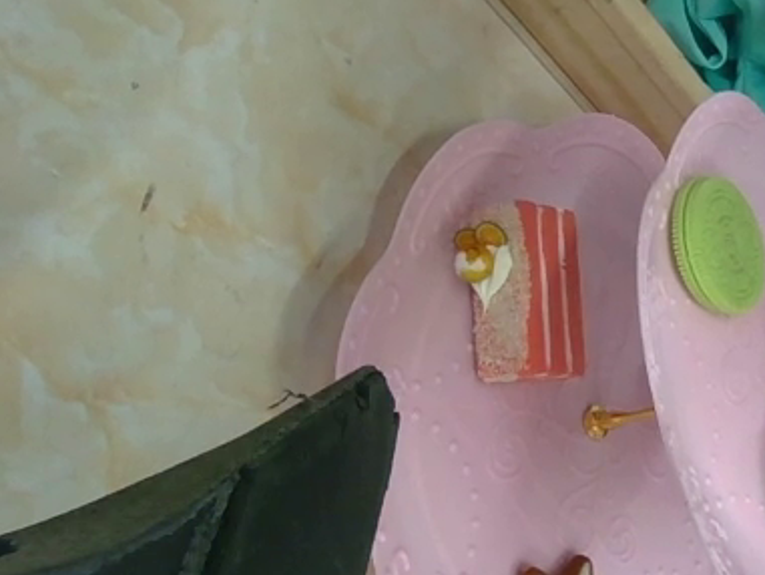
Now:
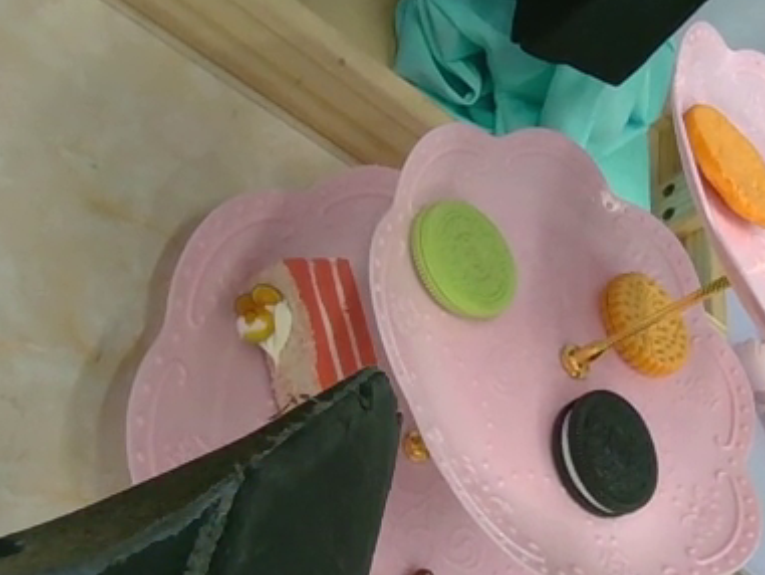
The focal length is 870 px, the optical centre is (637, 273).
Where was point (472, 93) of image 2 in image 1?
[718, 56]
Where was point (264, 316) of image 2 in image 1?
[485, 256]
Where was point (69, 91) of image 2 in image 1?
out of view
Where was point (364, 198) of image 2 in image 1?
[591, 147]
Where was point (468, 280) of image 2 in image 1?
[725, 273]
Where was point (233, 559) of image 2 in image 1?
on the gripper
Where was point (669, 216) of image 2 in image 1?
out of view
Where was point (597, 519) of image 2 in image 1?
out of view
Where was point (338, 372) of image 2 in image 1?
[546, 332]
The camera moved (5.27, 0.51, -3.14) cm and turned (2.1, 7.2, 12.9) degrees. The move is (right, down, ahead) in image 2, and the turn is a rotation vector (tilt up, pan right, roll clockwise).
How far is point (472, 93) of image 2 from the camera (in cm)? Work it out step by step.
Same point in image 1: (718, 56)
Lens distortion: small
With the camera's turn undone = (718, 56) rotated by (-2.1, -7.2, -12.9) degrees = (563, 89)
Shift in x = 563 - 472 = 91 px
Pixels from centre = 563 - 637 = -74 px
Depth = (focal length * move right - pixels from centre * move ahead) / shift = (870 * 5.27 - (-74) * (-3.14)) / 91 = (4584.9 - 232.36) / 91 = 4352.54 / 91 = 47.8 cm
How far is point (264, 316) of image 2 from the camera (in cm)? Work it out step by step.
Same point in image 1: (485, 256)
Lens distortion: small
With the camera's turn undone = (485, 256) rotated by (-2.1, -7.2, -12.9) degrees = (374, 336)
Shift in x = 374 - 264 = 110 px
Pixels from centre = 374 - 637 = -263 px
Depth = (focal length * move right - pixels from centre * move ahead) / shift = (870 * 5.27 - (-263) * (-3.14)) / 110 = (4584.9 - 825.82) / 110 = 3759.08 / 110 = 34.2 cm
